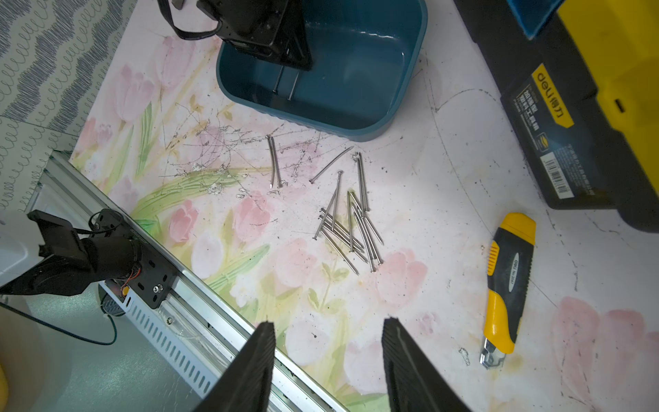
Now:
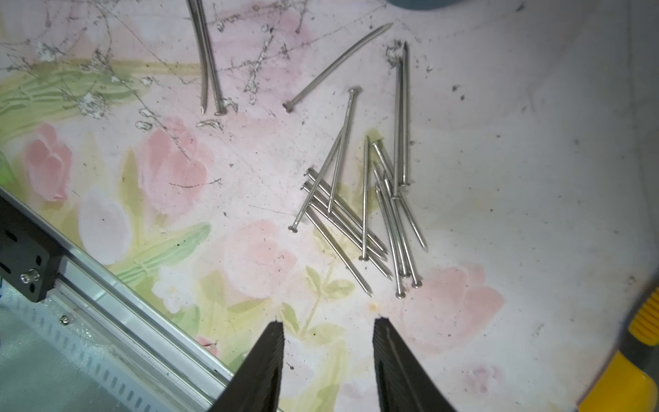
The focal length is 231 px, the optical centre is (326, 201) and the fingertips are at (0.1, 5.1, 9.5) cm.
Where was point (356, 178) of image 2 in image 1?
[344, 211]
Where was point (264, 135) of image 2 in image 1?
[300, 195]
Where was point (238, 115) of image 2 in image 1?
[287, 187]
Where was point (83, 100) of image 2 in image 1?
[211, 186]
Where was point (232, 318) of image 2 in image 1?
[278, 304]
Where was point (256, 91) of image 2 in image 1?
[296, 176]
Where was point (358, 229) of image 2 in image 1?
[348, 237]
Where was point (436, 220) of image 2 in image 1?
[385, 228]
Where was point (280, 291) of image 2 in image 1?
[307, 280]
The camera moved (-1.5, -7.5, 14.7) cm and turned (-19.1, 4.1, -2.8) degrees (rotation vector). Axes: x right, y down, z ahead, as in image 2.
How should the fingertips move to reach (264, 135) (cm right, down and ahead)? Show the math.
Same point in image 1: (300, 195)
Lens distortion: small, but non-square pixels can throw off triangulation
Depth by eye ≈ 15.8 cm
Right of the camera ≈ -4.3 cm
Down from the camera ≈ -4.2 cm
Offset = (right, down, depth) - fingertips = (-4.3, -4.2, 15.8) - (0.1, 5.1, 9.5) = (-4.4, -9.3, 6.3) cm
Would the fingertips close on that exact spot? no
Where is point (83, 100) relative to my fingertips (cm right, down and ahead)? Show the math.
Same point in image 1: (211, 186)
Lens distortion: small
Corrected for the turn = (211, 186) rotated by (19.1, -4.1, 2.8) degrees = (181, 94)
Disparity in x = 181 - 83 = 98 px
Pixels from centre = 181 - 326 = -145 px
Depth = (focal length · move right - pixels from centre · move ahead) / disparity = (231 · (-1.5) - (-145) · 14.7) / 98 = (-346.5 - (-2131.5)) / 98 = 1785 / 98 = 18.2 cm
Right of the camera ≈ -19.2 cm
Down from the camera ≈ -7.4 cm
Offset = (right, down, depth) - fingertips = (-19.2, -7.4, 18.2) - (0.1, 5.1, 9.5) = (-19.3, -12.5, 8.7) cm
Would the fingertips close on that exact spot? no
